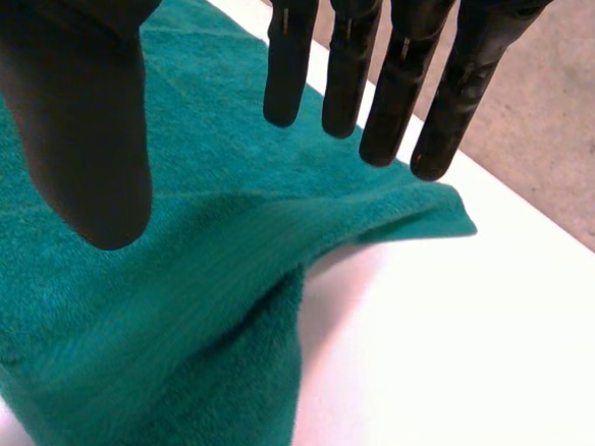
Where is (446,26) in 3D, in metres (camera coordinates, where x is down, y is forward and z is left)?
(-0.278, 0.565, -0.211)

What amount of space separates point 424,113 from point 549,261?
28.2 centimetres

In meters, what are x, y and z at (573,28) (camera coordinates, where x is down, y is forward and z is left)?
(-0.241, 0.497, -0.340)

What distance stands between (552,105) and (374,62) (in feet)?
0.84

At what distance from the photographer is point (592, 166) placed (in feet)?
1.77

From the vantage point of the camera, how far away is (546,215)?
1.919 feet

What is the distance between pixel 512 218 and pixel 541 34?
242 millimetres

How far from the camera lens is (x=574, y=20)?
494 millimetres

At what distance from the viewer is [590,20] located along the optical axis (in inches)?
19.16

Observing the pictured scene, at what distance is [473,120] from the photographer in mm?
591

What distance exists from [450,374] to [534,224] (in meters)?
0.36

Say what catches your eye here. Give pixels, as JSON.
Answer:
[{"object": "towel", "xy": [168, 311]}]

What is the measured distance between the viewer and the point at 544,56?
521 millimetres

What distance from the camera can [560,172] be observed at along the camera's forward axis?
55.9 centimetres

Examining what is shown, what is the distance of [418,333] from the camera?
0.26 metres
